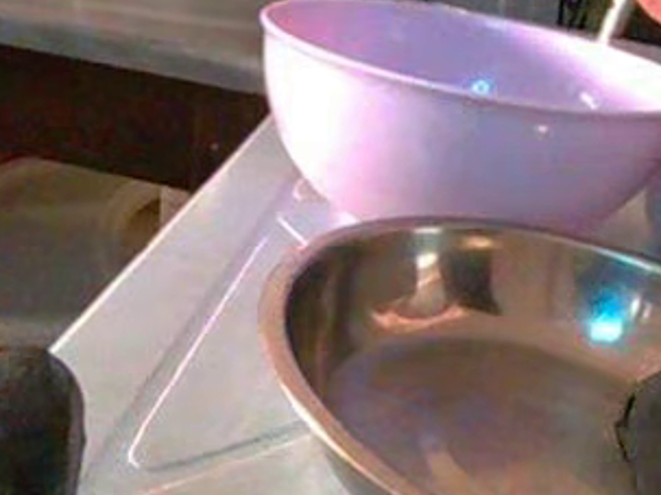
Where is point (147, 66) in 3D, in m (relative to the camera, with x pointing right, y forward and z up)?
(-0.109, 0.526, 0.105)

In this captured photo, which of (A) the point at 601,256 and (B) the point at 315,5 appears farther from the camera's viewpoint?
(B) the point at 315,5

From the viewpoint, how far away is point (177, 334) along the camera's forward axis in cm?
22.8

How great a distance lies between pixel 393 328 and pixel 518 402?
0.037 metres

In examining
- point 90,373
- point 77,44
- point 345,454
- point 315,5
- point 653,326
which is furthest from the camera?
point 77,44

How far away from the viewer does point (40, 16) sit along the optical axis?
1.741 feet

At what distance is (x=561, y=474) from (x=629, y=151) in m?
0.109

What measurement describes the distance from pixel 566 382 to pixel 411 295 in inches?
1.87

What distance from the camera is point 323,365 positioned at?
213mm

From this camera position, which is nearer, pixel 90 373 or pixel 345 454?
pixel 345 454

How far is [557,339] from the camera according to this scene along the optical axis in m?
0.250

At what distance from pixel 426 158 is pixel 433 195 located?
1.3 centimetres

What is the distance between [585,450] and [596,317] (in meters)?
0.051

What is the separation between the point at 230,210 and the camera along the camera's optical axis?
313 millimetres

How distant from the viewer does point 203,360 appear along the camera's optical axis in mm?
217

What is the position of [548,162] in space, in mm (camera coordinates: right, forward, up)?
(63, 262, 24)

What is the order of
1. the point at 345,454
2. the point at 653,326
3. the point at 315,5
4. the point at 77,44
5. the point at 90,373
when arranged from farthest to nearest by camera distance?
the point at 77,44
the point at 315,5
the point at 653,326
the point at 90,373
the point at 345,454

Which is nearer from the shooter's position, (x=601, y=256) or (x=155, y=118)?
(x=601, y=256)

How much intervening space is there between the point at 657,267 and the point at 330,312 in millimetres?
101

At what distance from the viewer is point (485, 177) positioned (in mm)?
264

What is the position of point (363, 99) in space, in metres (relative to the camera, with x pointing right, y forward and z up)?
(0.009, 0.265, 0.043)

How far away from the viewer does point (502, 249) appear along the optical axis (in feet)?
0.847

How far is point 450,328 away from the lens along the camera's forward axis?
9.62 inches
